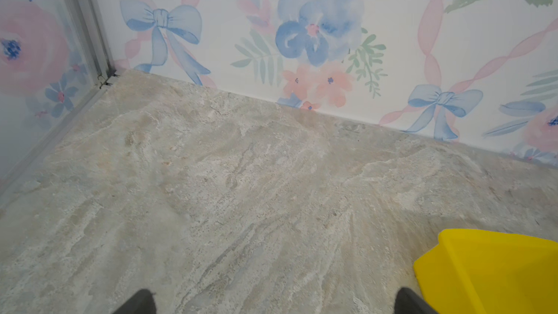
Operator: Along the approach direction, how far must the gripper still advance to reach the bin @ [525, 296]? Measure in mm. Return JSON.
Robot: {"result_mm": 159}
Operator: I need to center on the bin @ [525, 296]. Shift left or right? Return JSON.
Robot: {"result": "right"}
